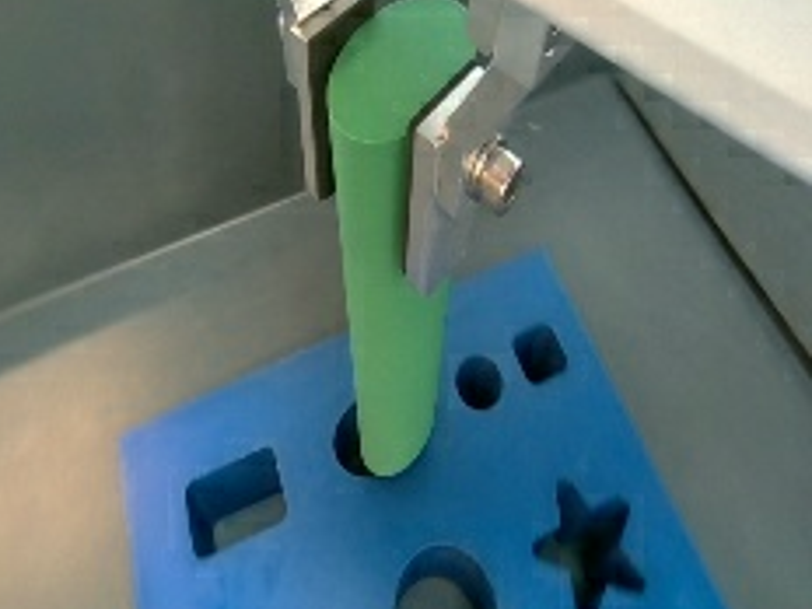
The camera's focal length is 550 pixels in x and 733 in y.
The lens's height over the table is 11.4 inches.
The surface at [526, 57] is 8.9 inches above the table.
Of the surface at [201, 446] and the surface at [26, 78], the surface at [201, 446] is lower.
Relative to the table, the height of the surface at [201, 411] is 1.9 inches.
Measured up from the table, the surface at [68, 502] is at 0.0 inches.
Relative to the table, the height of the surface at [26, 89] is 3.9 inches.
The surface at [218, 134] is 1.9 inches above the table.
